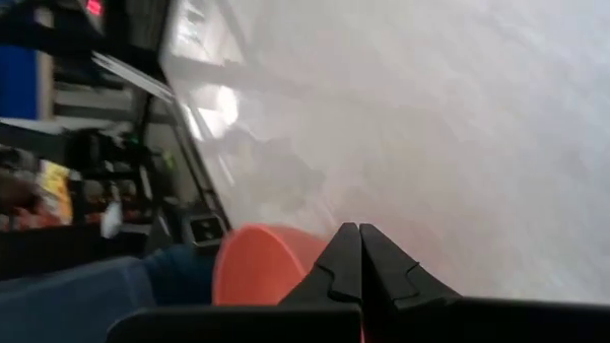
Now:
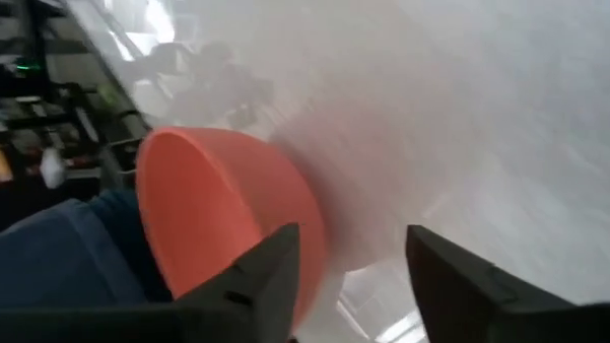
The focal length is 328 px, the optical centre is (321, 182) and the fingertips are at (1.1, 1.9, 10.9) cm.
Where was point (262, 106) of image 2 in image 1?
[312, 193]
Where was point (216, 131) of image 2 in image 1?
[293, 230]
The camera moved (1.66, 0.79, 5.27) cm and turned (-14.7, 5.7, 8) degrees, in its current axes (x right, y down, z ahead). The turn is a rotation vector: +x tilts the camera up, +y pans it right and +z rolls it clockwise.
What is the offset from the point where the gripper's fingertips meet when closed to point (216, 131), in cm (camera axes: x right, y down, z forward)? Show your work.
Same point in image 1: (293, 230)
Lens distortion: small
Corrected for the turn = (293, 230) rotated by (14.7, -5.7, -8) degrees = (261, 151)
Shift in x = 261 − 216 = 45 px
Pixels from centre = 261 − 321 = -60 px
Depth = (focal length × move right − pixels from centre × move ahead) ÷ shift = (328 × 1.66 − (-60) × 5.27) ÷ 45 = (544.48 − (-316.2)) ÷ 45 = 860.68 ÷ 45 = 19.1 cm
Right of the camera = (x − centre x) × depth ÷ focal length = (216 − 321) × 19.1 ÷ 328 = -6.1 cm
Down from the camera = (y − centre y) × depth ÷ focal length = (131 − 182) × 19.1 ÷ 328 = -3.0 cm
Offset = (right, down, depth) − fingertips = (-6.1, -3.0, 19.1) − (1.1, 1.9, 10.9) = (-7.2, -4.9, 8.2) cm
Between the fingers? no
